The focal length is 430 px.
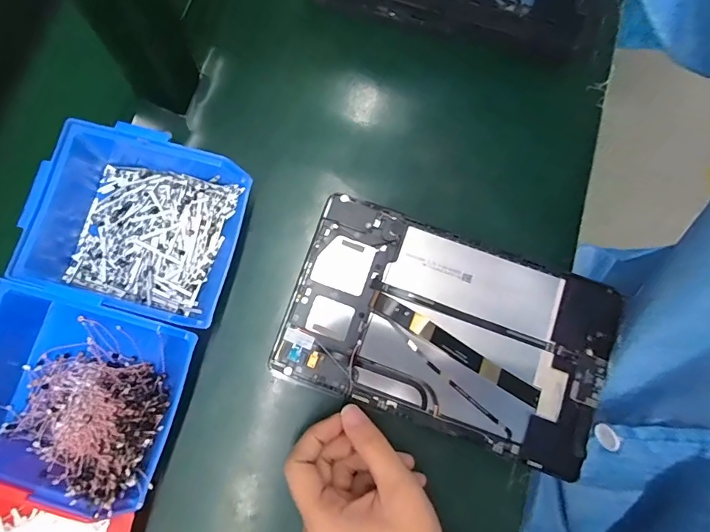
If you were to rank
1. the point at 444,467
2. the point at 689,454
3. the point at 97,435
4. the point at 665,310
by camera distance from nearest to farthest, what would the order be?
the point at 97,435, the point at 689,454, the point at 665,310, the point at 444,467

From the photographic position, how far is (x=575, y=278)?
358mm

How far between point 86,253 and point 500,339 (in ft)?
1.10

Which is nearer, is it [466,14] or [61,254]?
[61,254]

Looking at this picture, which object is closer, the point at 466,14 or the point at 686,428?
the point at 686,428

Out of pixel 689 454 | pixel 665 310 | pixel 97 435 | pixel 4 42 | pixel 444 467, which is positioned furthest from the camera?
pixel 4 42

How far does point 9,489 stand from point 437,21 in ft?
1.55

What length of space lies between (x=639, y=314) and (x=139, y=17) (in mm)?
397

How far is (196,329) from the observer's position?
0.29 meters

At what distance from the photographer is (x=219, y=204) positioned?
323mm

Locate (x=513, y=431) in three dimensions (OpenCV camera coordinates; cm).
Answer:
(11.7, 12.4, 33.4)

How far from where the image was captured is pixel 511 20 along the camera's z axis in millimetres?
371

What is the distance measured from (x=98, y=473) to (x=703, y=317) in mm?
381

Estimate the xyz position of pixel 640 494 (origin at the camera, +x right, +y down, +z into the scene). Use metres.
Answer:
(0.205, 0.167, 0.335)

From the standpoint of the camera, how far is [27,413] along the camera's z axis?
29.2cm

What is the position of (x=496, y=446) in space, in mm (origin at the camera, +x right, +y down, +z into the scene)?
(103, 133, 328)

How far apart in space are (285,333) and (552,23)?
1.096ft

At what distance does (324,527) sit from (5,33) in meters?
0.74

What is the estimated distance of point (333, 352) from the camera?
12.80 inches

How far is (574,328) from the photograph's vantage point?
352 millimetres

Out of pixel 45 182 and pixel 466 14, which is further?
pixel 466 14

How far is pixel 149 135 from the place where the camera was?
11.36 inches

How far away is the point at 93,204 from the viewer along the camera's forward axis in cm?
33.2
